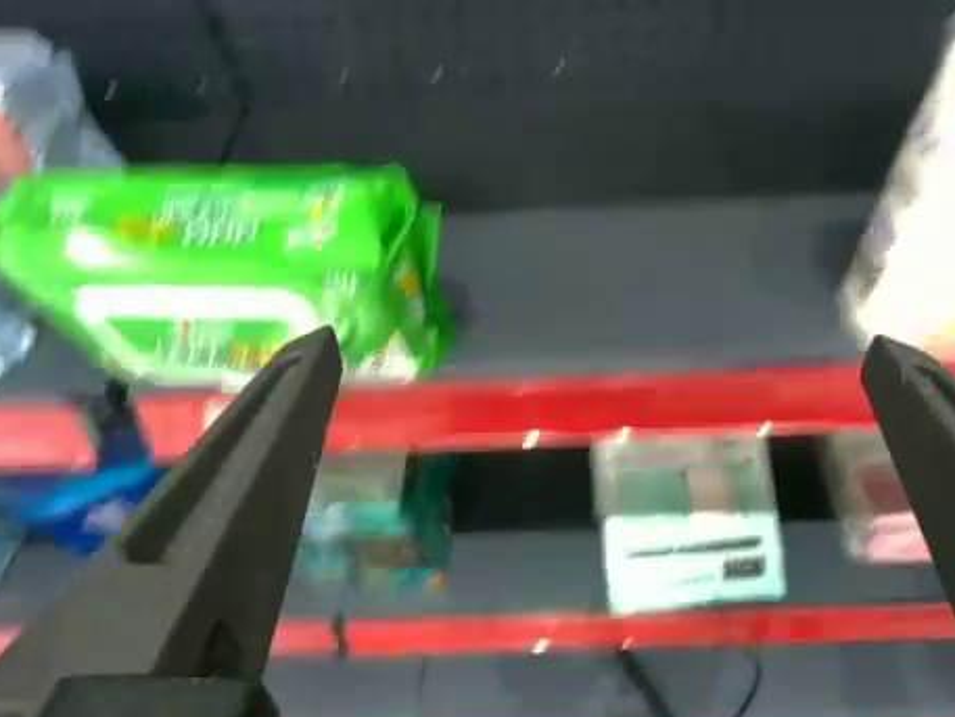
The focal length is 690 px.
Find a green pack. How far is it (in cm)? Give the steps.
Pixel: (201, 264)
Edges: (8, 281), (438, 273)
Size in pixels = √((438 − 8)² + (281 − 273)²) = 430 px
True size ≈ 19.6 cm
Depth = focal length × true size / size in pixels = 690 × 19.6 / 430 = 31.5 cm
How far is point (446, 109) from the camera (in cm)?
52.0
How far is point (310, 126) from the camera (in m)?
0.52
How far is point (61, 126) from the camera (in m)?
0.42
